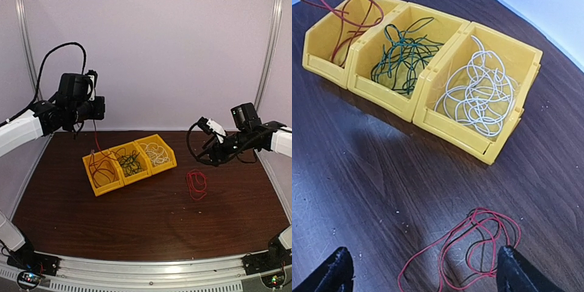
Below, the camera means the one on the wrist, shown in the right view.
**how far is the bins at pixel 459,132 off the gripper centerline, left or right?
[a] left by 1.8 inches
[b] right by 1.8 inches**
b

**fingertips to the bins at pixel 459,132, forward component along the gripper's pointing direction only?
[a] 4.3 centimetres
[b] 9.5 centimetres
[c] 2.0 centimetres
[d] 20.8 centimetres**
d

